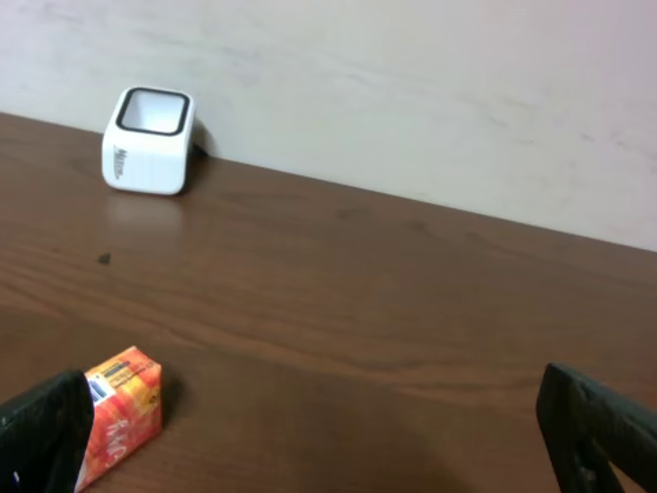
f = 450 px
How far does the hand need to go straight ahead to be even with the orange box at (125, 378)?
approx. 10.1 cm
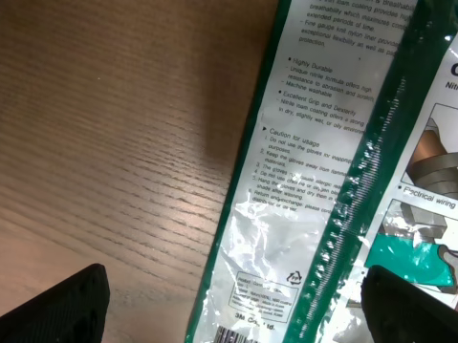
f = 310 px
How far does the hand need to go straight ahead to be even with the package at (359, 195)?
approx. 6.2 cm
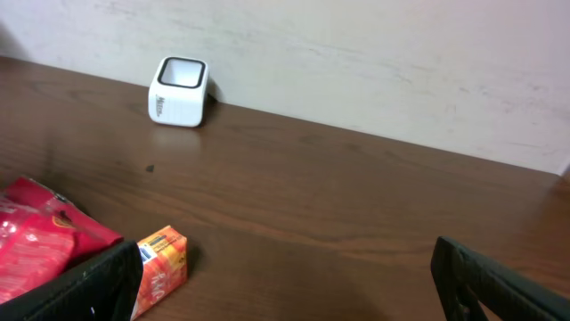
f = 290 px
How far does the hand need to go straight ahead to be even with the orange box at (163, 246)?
approx. 10.1 cm
